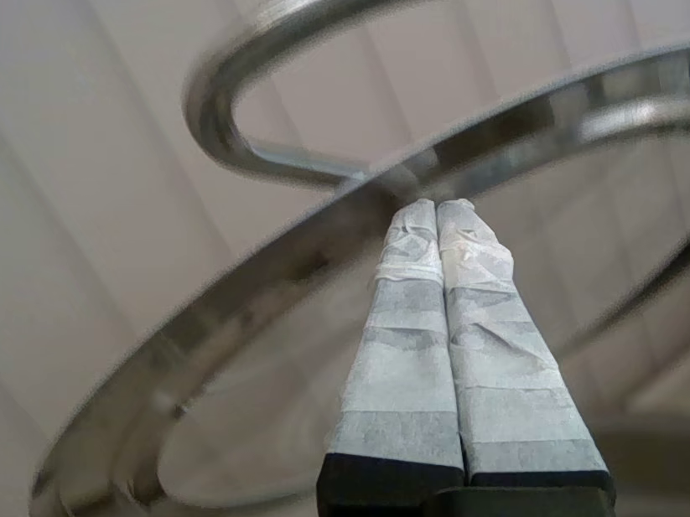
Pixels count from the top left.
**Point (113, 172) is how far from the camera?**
31.2 cm.

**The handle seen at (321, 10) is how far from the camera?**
12.7 cm.

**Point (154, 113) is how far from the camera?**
31.2 cm.

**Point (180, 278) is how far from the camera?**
33.7 cm.

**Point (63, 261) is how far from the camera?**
31.5 cm.

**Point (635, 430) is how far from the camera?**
32.9 cm.

